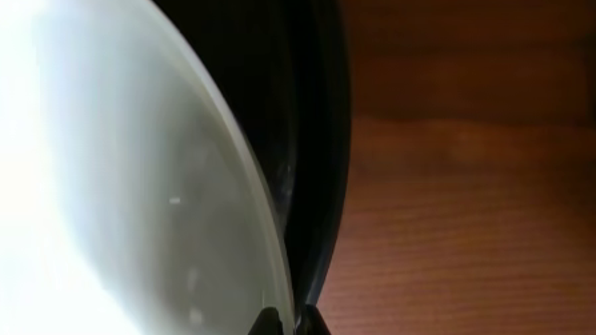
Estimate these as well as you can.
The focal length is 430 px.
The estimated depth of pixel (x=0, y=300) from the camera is 12.3 cm.
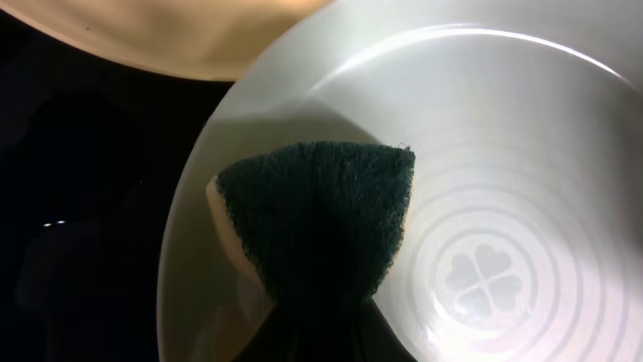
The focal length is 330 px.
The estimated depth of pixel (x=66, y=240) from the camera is 9.6 cm.
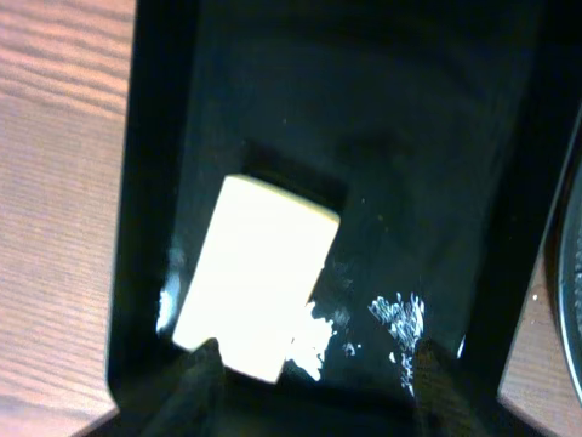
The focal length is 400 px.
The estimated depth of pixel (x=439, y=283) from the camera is 20.8 cm.
